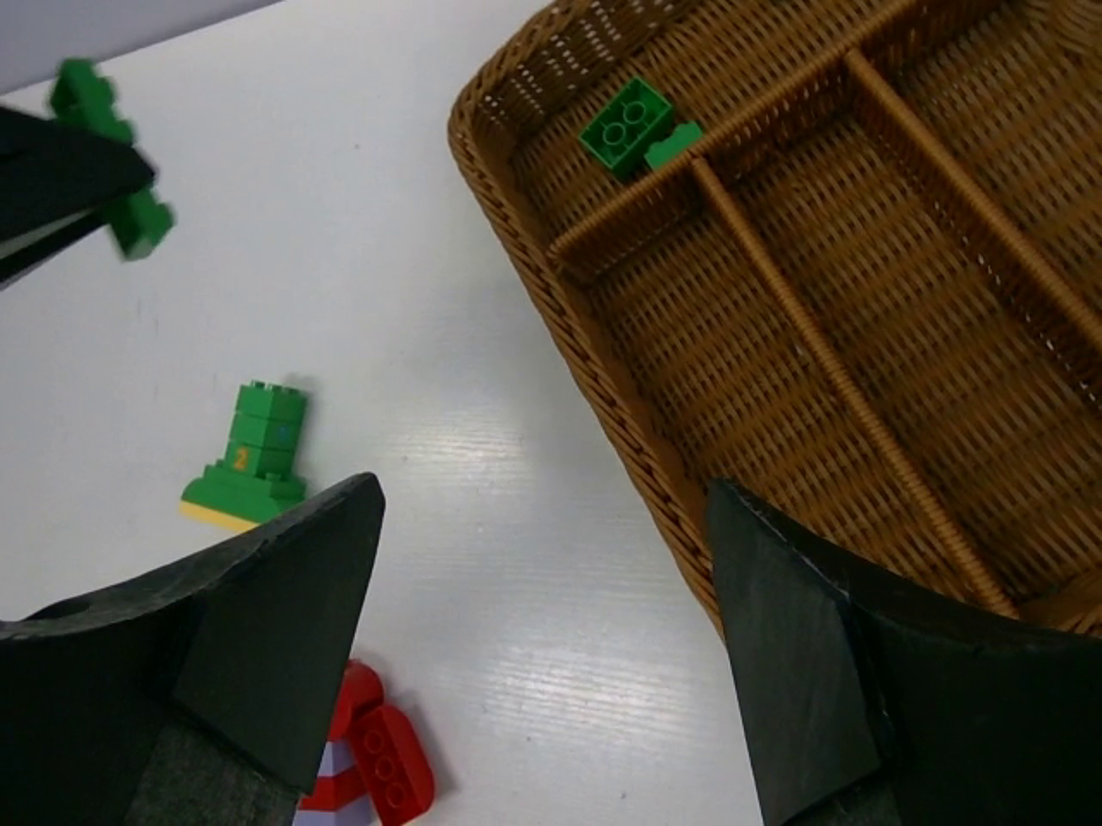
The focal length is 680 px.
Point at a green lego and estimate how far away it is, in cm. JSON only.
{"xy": [637, 119], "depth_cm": 38.0}
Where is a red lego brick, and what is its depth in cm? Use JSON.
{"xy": [391, 761], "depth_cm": 39.0}
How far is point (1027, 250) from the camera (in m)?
0.28
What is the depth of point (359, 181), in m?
0.49
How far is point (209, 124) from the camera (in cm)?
55.6
